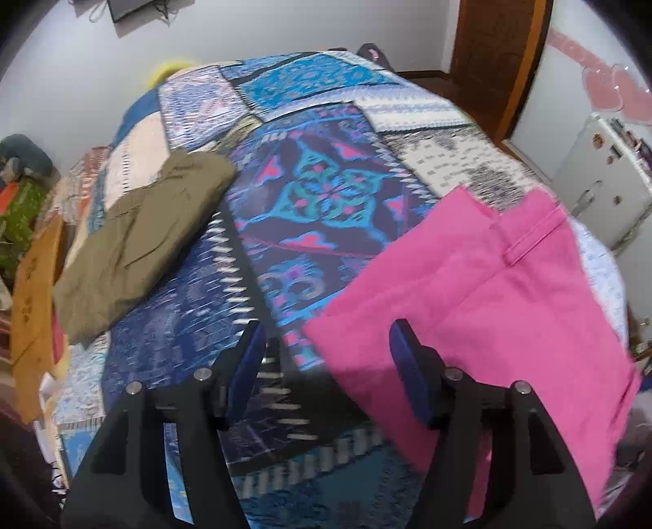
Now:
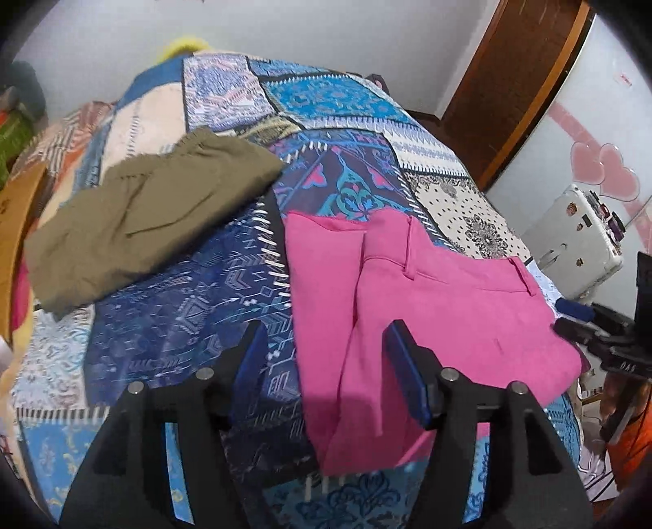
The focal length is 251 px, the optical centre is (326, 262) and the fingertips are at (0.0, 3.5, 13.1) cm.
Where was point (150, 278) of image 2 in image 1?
[149, 300]
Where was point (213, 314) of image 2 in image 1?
[176, 327]
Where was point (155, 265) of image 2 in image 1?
[148, 288]
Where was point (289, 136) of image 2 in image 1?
[249, 134]
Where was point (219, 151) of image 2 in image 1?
[188, 170]
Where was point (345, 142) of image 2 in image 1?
[305, 123]
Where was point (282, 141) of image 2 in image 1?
[242, 142]
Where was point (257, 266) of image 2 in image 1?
[211, 275]
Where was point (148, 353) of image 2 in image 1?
[145, 366]
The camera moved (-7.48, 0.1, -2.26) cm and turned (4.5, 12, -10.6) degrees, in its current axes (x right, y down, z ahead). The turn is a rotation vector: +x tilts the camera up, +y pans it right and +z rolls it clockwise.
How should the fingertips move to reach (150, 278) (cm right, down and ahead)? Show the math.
Match in image 1: (149, 300)
Lens distortion: too large to triangulate
Estimated depth ~ 18.8 cm
Right of the camera ~ -16.1 cm
Down from the camera ~ 1.5 cm
From the fingertips = (right, down, depth) - fingertips = (-16.1, 1.5, 18.8) - (0.0, 3.5, 13.1) = (-16.1, -2.0, 5.7) cm
If I closed now, would that point be between the fingertips? no
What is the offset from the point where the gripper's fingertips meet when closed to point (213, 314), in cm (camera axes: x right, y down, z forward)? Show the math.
Match in image 1: (176, 327)
Lens distortion: too large to triangulate
Estimated depth ~ 15.1 cm
Right of the camera ~ -7.5 cm
Down from the camera ~ 3.4 cm
From the fingertips = (right, down, depth) - fingertips = (-7.5, 3.4, 15.1) - (0.0, 3.5, 13.1) = (-7.5, -0.1, 2.0) cm
If I closed now, would that point be between the fingertips? no
